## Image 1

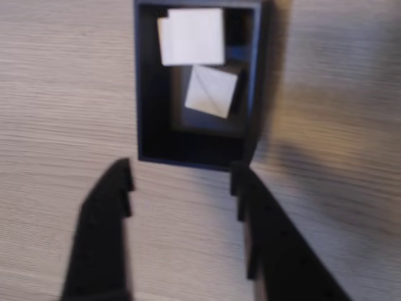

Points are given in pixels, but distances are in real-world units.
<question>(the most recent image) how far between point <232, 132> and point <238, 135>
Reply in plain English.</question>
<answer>The Euclidean distance from point <232, 132> to point <238, 135> measures 0.006 m.</answer>
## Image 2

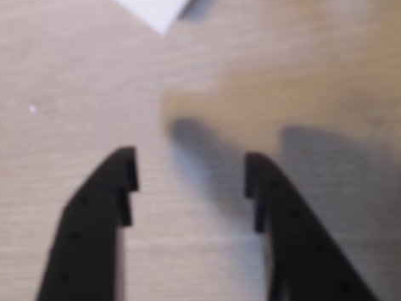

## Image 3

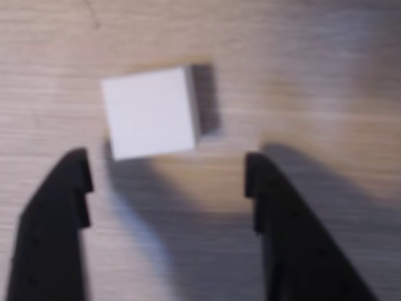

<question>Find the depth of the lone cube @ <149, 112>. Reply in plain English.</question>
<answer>The lone cube @ <149, 112> appears at a camera distance of 0.118 m.</answer>
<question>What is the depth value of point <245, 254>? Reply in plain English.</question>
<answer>The camera depth at point <245, 254> is 0.139 m.</answer>
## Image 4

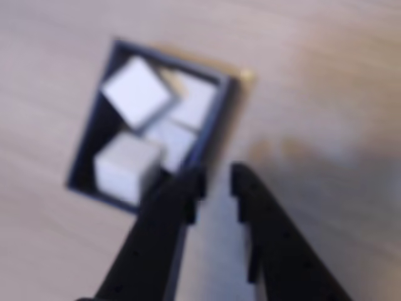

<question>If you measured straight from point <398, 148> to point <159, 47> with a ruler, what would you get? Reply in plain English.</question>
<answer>From point <398, 148> to point <159, 47> it is 0.206 m.</answer>
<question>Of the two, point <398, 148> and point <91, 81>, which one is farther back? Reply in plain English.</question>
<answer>Checking point <398, 148> against point <91, 81>, the farther from the camera turns out to be point <91, 81>.</answer>
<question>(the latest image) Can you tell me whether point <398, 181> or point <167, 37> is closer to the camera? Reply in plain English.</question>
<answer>When point <398, 181> and point <167, 37> are compared by distance to the camera, the closer is point <398, 181>.</answer>
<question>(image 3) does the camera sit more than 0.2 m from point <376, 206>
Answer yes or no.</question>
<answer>no</answer>
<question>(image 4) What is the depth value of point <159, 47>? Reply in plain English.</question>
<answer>Measured from the camera, point <159, 47> is 0.190 m away.</answer>
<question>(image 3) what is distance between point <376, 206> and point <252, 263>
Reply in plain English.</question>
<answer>The distance separating point <376, 206> and point <252, 263> is roughly 0.062 m.</answer>
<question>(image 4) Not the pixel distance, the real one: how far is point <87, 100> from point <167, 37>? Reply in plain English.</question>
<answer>Point <87, 100> and point <167, 37> sit about 0.091 m from each other.</answer>
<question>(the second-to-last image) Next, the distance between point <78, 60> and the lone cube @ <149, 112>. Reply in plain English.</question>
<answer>The direct distance between point <78, 60> and the lone cube @ <149, 112> works out to 0.047 m.</answer>
